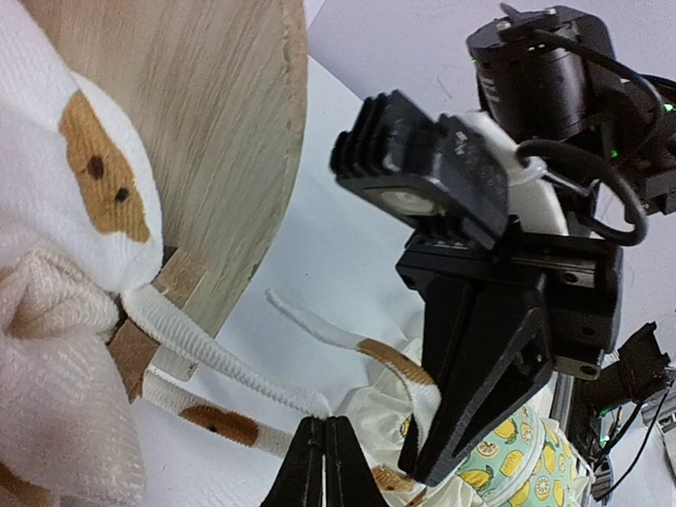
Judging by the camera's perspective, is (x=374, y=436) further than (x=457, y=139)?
Yes

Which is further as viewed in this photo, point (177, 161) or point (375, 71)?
point (375, 71)

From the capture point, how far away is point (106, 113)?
67 millimetres

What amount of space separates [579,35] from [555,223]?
8.7cm

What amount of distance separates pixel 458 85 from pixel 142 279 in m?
0.59

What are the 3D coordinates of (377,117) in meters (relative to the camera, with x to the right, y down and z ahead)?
(0.013, -0.033, 0.087)

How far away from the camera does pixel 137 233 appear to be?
0.251 feet

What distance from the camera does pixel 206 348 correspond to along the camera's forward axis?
8.8 centimetres

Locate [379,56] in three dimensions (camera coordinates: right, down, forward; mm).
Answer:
(95, -351, 593)

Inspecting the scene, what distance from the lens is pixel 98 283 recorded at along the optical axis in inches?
2.84

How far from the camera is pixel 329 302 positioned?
0.30m

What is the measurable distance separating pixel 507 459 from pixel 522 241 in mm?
182

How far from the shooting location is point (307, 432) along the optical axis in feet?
0.27

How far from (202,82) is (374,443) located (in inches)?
8.62

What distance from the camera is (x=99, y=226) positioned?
69mm

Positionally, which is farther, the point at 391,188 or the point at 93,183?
the point at 391,188

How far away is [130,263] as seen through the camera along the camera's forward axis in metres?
0.08
